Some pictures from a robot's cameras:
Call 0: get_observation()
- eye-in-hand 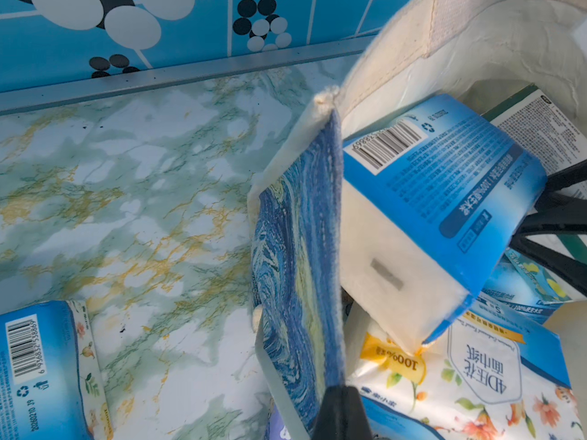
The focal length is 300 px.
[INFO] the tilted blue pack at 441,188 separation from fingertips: 10 cm
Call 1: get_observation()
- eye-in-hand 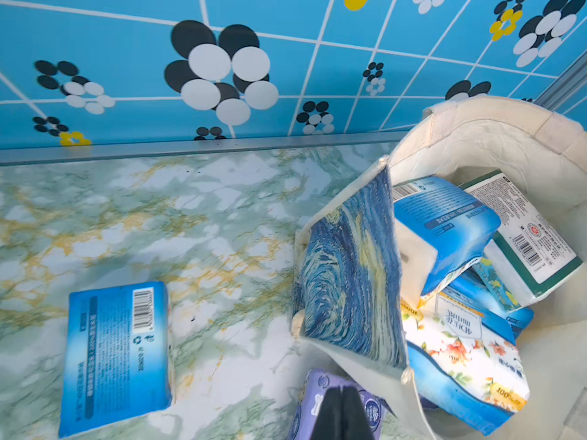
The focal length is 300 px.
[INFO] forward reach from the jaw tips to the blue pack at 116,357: 17 cm
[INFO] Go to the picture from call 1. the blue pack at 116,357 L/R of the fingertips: left
